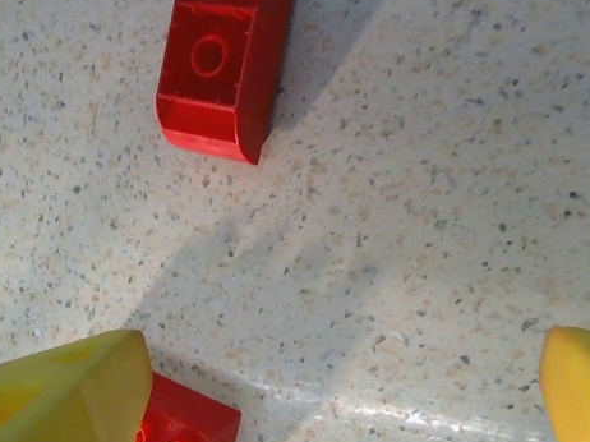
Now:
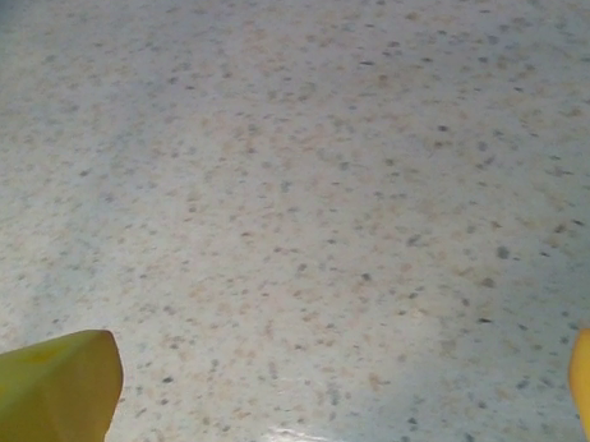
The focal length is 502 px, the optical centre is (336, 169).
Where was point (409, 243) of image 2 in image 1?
[523, 327]
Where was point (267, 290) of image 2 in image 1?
[332, 361]
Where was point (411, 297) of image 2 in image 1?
[523, 389]
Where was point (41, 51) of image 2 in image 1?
[11, 24]
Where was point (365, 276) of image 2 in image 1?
[464, 359]
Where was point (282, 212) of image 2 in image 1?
[355, 271]
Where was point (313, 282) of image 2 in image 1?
[394, 359]
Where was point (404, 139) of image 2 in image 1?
[522, 202]
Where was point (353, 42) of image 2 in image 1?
[457, 72]
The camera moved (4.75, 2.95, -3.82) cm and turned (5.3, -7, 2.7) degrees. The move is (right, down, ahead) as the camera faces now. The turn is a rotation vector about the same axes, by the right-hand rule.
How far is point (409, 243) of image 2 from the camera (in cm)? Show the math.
Same point in image 1: (523, 327)
Lens distortion: small
Without the rotation = (523, 327) rotated by (-5.3, 7, -2.7) degrees = (614, 379)
Shift in x = 614 - 409 = 205 px
Pixels from centre = 614 - 336 = 278 px
Depth = (focal length · move right - pixels from centre · move ahead) / shift = (502 · 4.75 - 278 · (-3.82)) / 205 = (2384.5 - (-1061.96)) / 205 = 3446.46 / 205 = 16.8 cm
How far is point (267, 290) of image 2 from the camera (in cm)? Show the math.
Same point in image 1: (332, 361)
Lens distortion: small
Without the rotation = (332, 361) rotated by (-5.3, 7, -2.7) degrees = (405, 417)
Shift in x = 405 - 267 = 138 px
Pixels from centre = 405 - 336 = 69 px
Depth = (focal length · move right - pixels from centre · move ahead) / shift = (502 · 4.75 - 69 · (-3.82)) / 138 = (2384.5 - (-263.58)) / 138 = 2648.08 / 138 = 19.2 cm
